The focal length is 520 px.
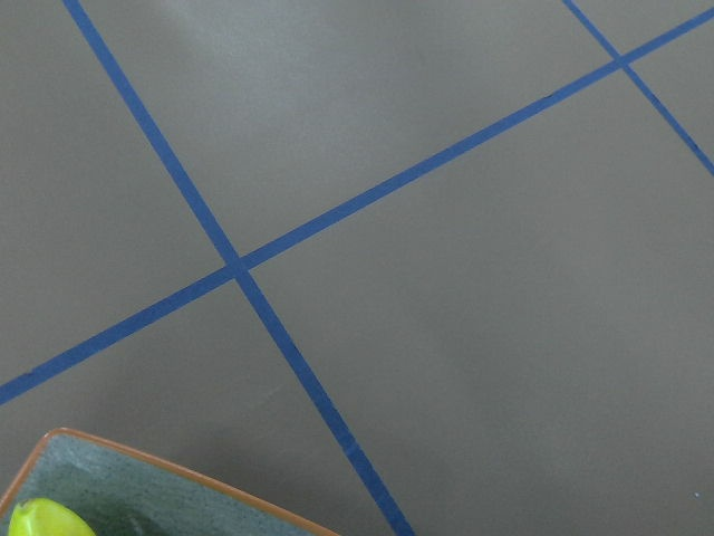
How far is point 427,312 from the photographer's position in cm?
36.2

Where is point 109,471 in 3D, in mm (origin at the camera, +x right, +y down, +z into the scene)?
(-116, 95, 244)

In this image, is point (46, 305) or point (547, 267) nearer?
point (46, 305)

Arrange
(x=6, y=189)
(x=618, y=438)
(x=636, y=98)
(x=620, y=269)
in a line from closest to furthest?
1. (x=6, y=189)
2. (x=618, y=438)
3. (x=620, y=269)
4. (x=636, y=98)

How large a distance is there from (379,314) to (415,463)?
0.098m

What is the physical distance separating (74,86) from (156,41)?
0.069 m

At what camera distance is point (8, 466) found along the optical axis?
0.932ft

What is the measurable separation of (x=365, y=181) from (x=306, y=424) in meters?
0.179

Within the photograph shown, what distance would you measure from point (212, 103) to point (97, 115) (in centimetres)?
7.9

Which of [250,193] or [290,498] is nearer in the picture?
[290,498]

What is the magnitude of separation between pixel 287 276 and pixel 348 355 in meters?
0.067

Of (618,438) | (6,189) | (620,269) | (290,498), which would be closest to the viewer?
(290,498)

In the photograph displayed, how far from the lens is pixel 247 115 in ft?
1.264

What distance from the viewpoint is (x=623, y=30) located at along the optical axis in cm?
49.7

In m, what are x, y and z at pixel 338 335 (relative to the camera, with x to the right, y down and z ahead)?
(-0.012, 0.043, 0.344)

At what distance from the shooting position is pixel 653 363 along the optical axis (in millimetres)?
383

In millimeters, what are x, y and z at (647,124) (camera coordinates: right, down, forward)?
(260, -130, 461)

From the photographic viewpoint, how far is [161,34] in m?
0.394

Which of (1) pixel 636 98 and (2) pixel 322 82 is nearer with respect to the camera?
(2) pixel 322 82

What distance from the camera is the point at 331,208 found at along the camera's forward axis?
0.374 metres

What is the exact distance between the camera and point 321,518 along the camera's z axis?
0.307 meters

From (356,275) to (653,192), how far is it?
0.271 metres

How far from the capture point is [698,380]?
1.267 feet
